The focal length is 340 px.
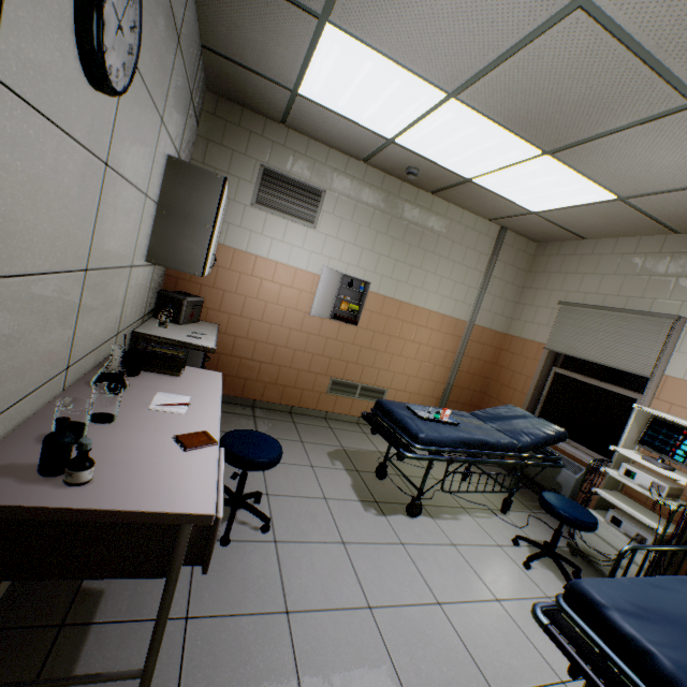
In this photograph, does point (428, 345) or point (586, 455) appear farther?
point (428, 345)

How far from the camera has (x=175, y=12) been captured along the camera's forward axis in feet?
6.47

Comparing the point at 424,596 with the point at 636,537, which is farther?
the point at 636,537

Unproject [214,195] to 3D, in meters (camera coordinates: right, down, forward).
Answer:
(-1.00, -1.15, 2.67)

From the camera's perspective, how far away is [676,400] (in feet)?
10.8

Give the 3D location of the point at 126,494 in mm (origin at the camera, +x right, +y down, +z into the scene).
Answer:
(-720, 500, 1138)

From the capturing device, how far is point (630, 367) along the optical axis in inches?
144

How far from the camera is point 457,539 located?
9.58ft

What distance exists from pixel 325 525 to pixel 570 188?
3.75 m

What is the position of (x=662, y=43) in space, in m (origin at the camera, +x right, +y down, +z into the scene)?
(1.55, -1.46, 1.67)

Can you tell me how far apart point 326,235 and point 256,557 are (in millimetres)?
3408

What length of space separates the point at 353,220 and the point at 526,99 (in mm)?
2277

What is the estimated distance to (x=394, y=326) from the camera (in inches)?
189

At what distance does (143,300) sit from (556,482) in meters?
4.75

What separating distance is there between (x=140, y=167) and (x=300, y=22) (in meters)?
1.41

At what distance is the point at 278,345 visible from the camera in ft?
14.3

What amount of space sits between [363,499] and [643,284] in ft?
12.5

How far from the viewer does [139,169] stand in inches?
79.1

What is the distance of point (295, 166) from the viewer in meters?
3.95

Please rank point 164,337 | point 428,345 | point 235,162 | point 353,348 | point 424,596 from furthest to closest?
1. point 428,345
2. point 353,348
3. point 235,162
4. point 164,337
5. point 424,596

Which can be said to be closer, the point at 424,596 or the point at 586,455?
the point at 424,596

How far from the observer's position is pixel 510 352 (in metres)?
5.23

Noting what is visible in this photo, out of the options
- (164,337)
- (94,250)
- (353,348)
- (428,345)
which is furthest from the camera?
(428,345)
